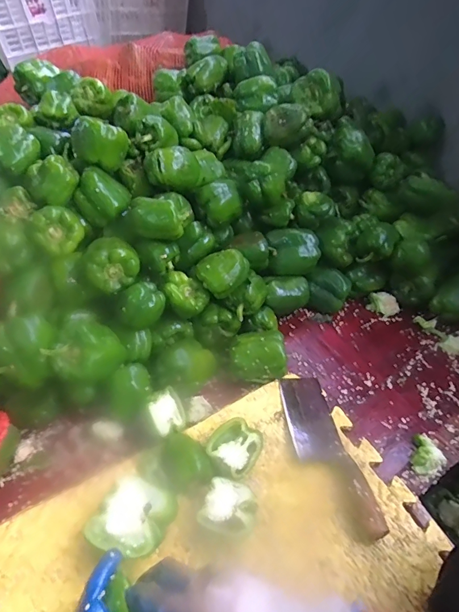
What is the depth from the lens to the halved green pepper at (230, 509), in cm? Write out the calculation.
Edges: (239, 482), (219, 533)
True size across the line of sight ~ 6.2 cm
Apparent size = sqrt((239 - 219)**2 + (533 - 482)**2) = 55 px
Focal length ~ 390 px
Depth = focal length * true size / apparent size = 390 * 6.2 / 55 = 44.0 cm
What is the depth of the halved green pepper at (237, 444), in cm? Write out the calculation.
Edges: (257, 430), (219, 474)
True size across the line of sight ~ 7.4 cm
Apparent size = sqrt((257 - 219)**2 + (474 - 430)**2) = 58 px
Depth = focal length * true size / apparent size = 390 * 7.4 / 58 = 49.8 cm
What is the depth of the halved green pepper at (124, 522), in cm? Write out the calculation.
Edges: (142, 478), (101, 550)
True size across the line of sight ~ 9.2 cm
Apparent size = sqrt((142 - 101)**2 + (550 - 478)**2) = 83 px
Depth = focal length * true size / apparent size = 390 * 9.2 / 83 = 43.2 cm
